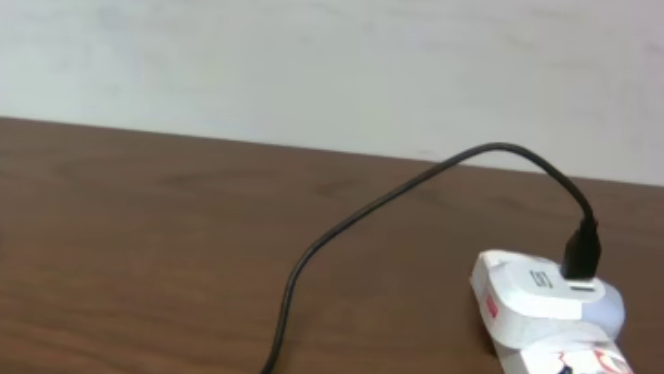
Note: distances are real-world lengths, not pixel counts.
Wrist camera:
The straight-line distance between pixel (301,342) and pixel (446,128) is 329 mm.
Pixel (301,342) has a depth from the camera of 356 mm.
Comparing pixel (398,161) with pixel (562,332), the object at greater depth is pixel (398,161).
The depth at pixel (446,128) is 618 mm.
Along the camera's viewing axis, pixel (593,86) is 603 mm out.
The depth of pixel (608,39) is 584 mm.
